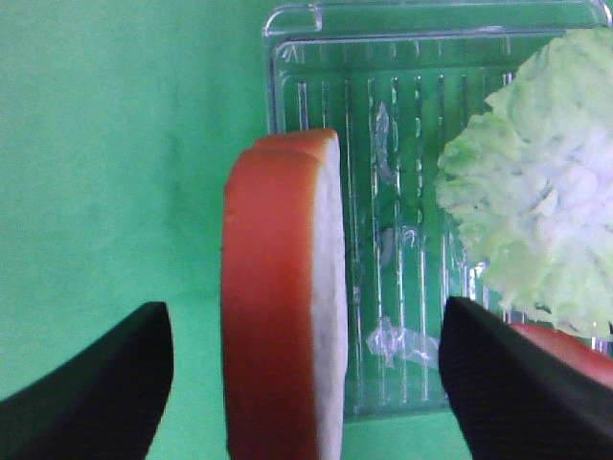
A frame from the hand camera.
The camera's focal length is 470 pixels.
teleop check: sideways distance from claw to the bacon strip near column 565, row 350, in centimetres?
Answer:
11.6 right
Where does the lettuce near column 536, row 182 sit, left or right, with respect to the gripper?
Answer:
right
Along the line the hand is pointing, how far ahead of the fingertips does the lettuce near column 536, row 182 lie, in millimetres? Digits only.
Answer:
77
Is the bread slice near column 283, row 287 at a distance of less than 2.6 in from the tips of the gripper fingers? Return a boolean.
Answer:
True
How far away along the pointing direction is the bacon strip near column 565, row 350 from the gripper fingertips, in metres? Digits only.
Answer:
0.072
